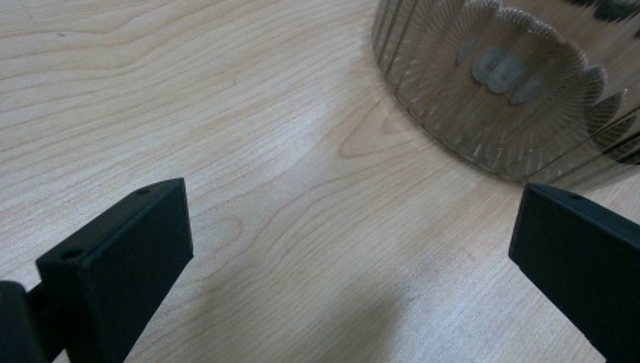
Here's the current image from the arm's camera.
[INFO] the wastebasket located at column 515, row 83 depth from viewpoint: 11.9 centimeters
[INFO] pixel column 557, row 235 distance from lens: 7.4 centimeters
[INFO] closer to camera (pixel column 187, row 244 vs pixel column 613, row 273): pixel column 613, row 273
